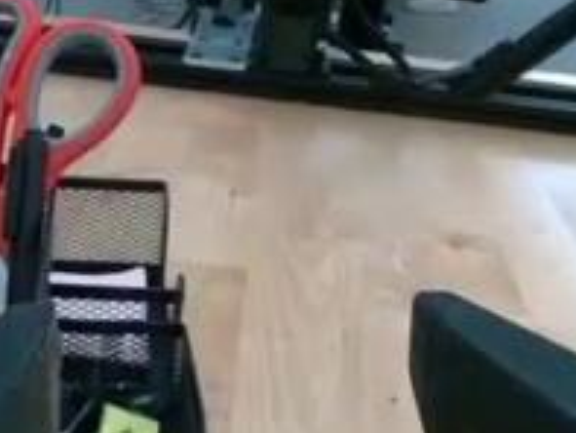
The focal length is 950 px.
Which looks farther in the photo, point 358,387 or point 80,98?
point 80,98

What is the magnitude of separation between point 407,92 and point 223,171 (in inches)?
8.19

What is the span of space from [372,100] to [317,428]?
40.9 cm

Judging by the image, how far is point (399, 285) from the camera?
1.624 ft

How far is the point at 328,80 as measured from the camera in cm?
74.7

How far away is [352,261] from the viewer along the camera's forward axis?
0.511m

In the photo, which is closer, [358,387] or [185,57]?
[358,387]

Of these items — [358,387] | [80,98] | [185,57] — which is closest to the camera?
[358,387]

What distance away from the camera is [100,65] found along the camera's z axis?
73.7 cm

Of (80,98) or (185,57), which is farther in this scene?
(185,57)

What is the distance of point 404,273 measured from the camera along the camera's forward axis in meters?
0.510

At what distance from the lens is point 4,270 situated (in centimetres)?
29.1

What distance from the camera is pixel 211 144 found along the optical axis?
0.635 metres

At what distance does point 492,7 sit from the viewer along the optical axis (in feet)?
3.858

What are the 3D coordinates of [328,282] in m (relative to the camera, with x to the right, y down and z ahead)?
(0.018, 0.033, 0.487)

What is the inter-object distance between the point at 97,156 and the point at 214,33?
0.247 meters

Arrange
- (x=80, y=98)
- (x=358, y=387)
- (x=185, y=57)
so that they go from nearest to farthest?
1. (x=358, y=387)
2. (x=80, y=98)
3. (x=185, y=57)

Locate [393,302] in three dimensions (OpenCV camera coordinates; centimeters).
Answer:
(4.9, 4.1, 47.8)

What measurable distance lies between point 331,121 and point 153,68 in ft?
0.479

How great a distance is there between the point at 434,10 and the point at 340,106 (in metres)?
0.476

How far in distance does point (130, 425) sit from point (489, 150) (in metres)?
0.441

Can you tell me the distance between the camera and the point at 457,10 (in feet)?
3.892

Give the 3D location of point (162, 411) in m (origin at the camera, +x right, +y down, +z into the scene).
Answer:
(-0.047, 0.071, 0.347)
